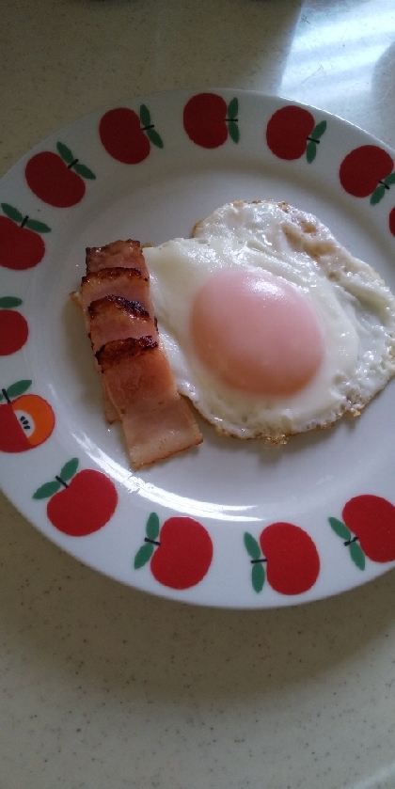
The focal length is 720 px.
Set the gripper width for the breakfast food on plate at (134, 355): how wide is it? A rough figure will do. 1 in
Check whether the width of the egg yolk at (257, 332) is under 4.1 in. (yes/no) yes
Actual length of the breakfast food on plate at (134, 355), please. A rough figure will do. 3 in
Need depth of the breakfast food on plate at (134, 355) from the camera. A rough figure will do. 9 in
